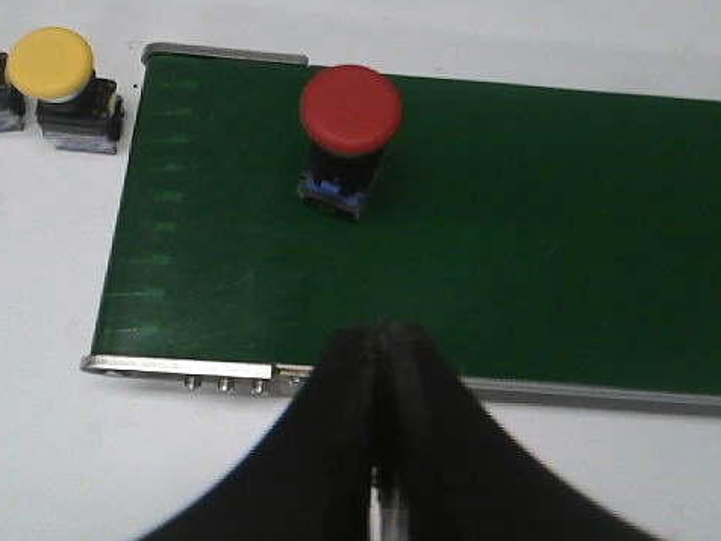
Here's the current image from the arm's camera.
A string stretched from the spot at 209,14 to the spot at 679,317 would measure 31.1 cm.
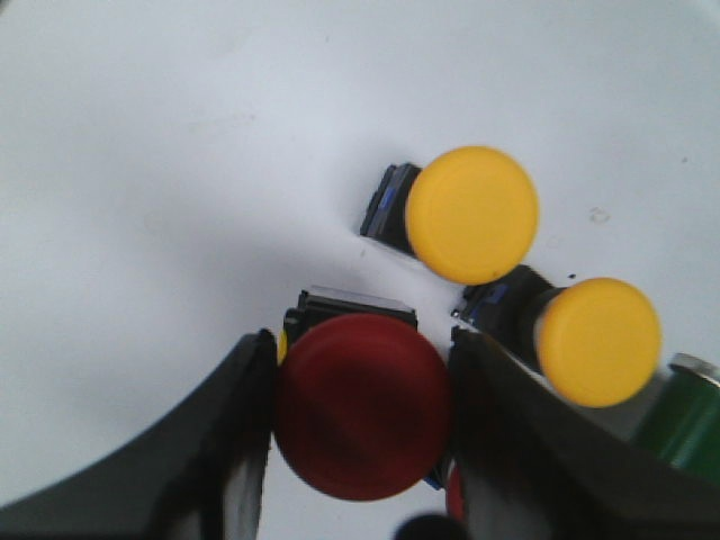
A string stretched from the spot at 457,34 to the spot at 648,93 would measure 9.1 cm.
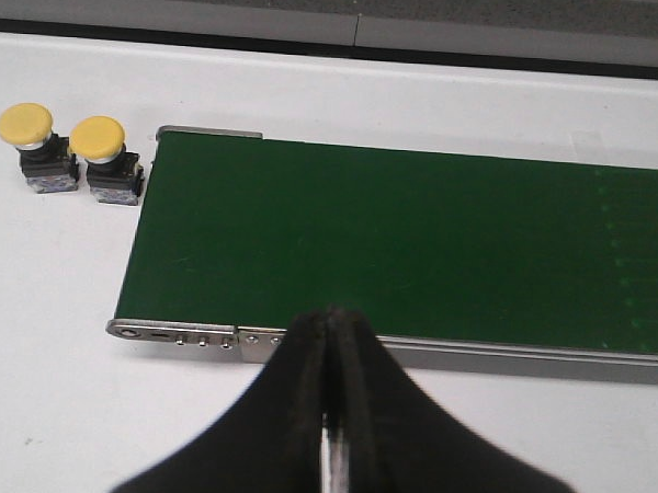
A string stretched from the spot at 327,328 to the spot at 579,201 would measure 35.8 cm.
